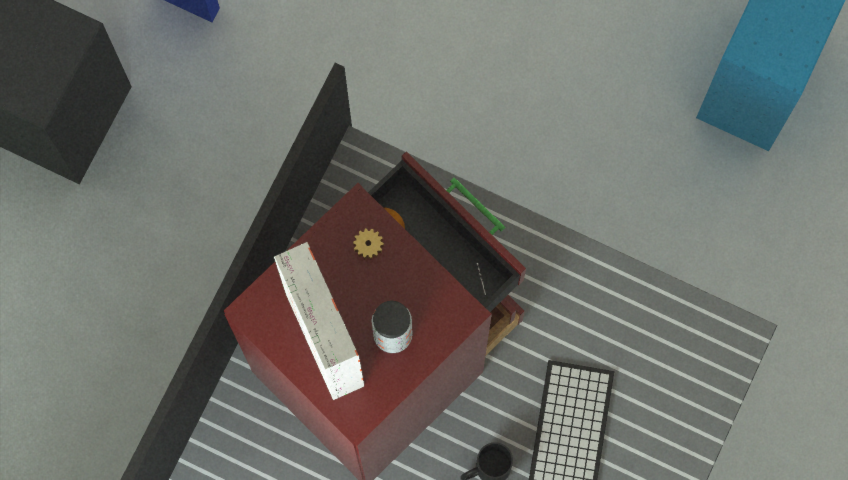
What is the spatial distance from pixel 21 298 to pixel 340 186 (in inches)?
41.73

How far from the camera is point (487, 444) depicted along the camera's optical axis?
4.10 metres

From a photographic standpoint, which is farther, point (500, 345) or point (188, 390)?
point (500, 345)

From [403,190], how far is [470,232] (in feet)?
0.56

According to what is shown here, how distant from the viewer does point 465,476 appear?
4112 mm

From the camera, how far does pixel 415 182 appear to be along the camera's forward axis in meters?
3.76

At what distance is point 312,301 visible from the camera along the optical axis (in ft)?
10.99

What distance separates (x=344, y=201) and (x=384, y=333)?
29.9 centimetres

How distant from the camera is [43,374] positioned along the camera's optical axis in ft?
16.33

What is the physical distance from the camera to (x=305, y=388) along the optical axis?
3.62 metres

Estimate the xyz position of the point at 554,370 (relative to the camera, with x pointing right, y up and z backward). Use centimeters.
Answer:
(25.3, -25.3, -421.9)

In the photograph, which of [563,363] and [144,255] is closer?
[563,363]

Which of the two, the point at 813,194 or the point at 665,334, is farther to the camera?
the point at 813,194

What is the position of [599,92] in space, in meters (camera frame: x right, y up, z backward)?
(0.413, 0.347, -5.123)

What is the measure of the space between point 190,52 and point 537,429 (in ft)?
4.81

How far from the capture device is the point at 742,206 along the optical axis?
16.603ft

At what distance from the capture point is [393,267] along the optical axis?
3670 mm
